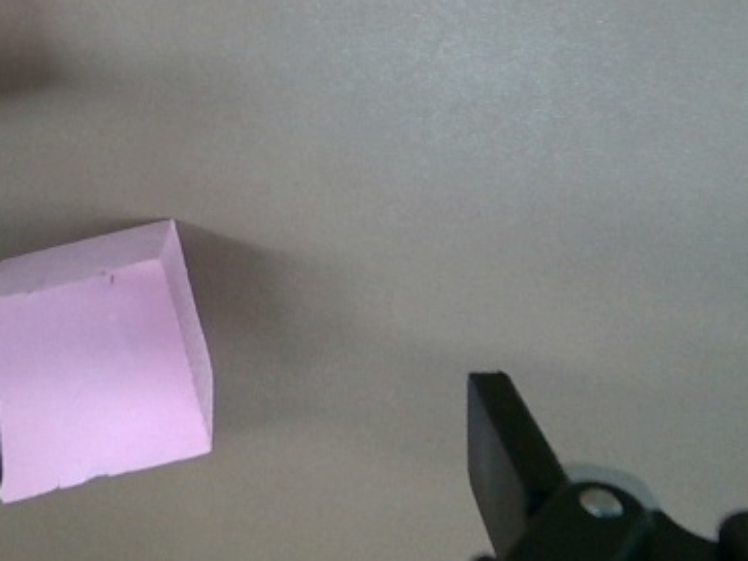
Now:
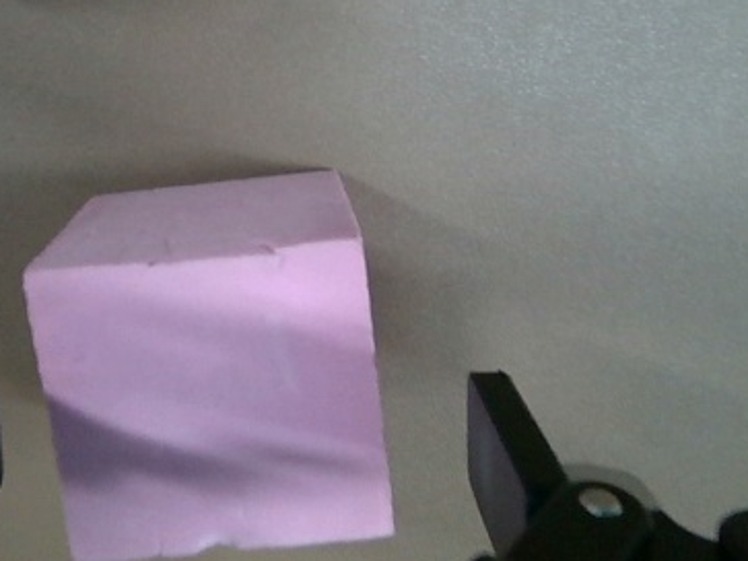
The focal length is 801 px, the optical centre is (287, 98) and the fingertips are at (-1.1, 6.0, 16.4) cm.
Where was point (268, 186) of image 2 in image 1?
[121, 235]
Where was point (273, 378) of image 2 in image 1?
[116, 357]
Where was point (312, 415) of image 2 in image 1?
[144, 379]
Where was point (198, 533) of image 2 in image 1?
[82, 469]
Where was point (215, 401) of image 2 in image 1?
[81, 377]
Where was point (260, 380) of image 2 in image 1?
[108, 360]
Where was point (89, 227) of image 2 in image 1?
out of view
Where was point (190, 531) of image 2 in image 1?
[76, 468]
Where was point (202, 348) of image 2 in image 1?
[69, 343]
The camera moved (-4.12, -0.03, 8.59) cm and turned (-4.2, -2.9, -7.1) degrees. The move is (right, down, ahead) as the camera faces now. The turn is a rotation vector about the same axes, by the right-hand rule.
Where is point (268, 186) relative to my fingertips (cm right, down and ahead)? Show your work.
In image 1: (121, 235)
Lens distortion: small
Corrected for the turn = (121, 235) rotated by (4.2, 2.9, 7.1) degrees = (152, 156)
Disparity in x = 152 - 268 = -116 px
Pixels from centre = 152 - 287 = -135 px
Depth = (focal length * move right - pixels from centre * move ahead) / disparity = (801 * (-4.12) - (-135) * 8.59) / (-116) = (-3300.12 - (-1159.65)) / (-116) = -2140.47 / (-116) = 18.5 cm
Right of the camera = (x - centre x) * depth / focal length = (268 - 287) * 18.5 / 801 = -0.4 cm
Down from the camera = (y - centre y) * depth / focal length = (186 - 98) * 18.5 / 801 = 2.0 cm
Offset = (right, down, depth) - fingertips = (-0.4, 2.0, 18.5) - (-1.1, 6.0, 16.4) = (0.7, -4.0, 2.1) cm
Between the fingers? no
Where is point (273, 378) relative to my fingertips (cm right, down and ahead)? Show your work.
In image 1: (116, 357)
Lens distortion: small
Corrected for the turn = (116, 357) rotated by (4.2, 2.9, 7.1) degrees = (135, 272)
Disparity in x = 135 - 273 = -138 px
Pixels from centre = 135 - 287 = -152 px
Depth = (focal length * move right - pixels from centre * move ahead) / disparity = (801 * (-4.12) - (-152) * 8.59) / (-138) = (-3300.12 - (-1305.68)) / (-138) = -1994.44 / (-138) = 14.5 cm
Right of the camera = (x - centre x) * depth / focal length = (273 - 287) * 14.5 / 801 = -0.3 cm
Down from the camera = (y - centre y) * depth / focal length = (378 - 98) * 14.5 / 801 = 5.1 cm
Offset = (right, down, depth) - fingertips = (-0.3, 5.1, 14.5) - (-1.1, 6.0, 16.4) = (0.8, -0.9, -1.9) cm
Between the fingers? maybe
